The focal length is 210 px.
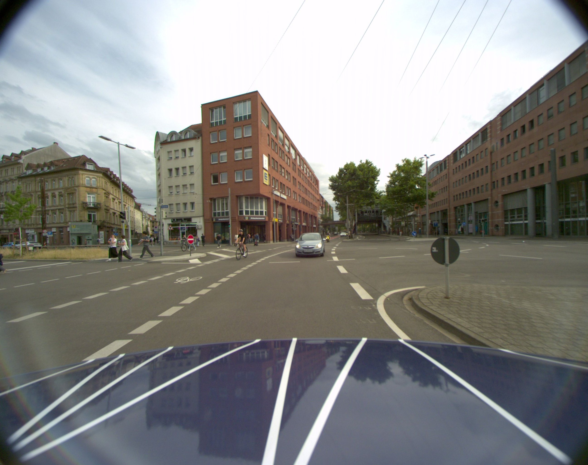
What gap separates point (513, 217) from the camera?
105 ft

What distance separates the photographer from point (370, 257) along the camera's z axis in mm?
12412

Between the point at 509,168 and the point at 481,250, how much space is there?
29.5 meters

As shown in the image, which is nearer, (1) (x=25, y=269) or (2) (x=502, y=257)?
(2) (x=502, y=257)

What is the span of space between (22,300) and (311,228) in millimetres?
63619

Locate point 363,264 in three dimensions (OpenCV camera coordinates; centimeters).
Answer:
(341, 150, 1032)

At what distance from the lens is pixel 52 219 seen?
4353 cm

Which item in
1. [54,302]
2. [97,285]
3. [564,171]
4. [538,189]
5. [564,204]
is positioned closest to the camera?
[54,302]

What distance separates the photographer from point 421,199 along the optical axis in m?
44.8

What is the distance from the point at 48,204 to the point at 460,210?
9214cm

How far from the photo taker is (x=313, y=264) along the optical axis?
1109 cm

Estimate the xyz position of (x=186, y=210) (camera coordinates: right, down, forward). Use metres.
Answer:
(-18.14, -3.98, 34.47)

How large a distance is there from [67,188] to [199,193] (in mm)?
32191

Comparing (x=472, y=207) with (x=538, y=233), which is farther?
(x=472, y=207)

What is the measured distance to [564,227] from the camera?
25.2 m

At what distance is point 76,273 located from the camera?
1031 cm

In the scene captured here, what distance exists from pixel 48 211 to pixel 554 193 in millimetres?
83670

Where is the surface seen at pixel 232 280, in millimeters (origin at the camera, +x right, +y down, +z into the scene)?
(-2288, 1655, 7542)

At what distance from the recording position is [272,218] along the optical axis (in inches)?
1344

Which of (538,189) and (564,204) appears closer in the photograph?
(564,204)

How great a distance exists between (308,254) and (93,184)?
52936 mm

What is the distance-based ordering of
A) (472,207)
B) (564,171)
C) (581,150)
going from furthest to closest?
1. (472,207)
2. (564,171)
3. (581,150)

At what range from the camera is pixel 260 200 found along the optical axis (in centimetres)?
3286
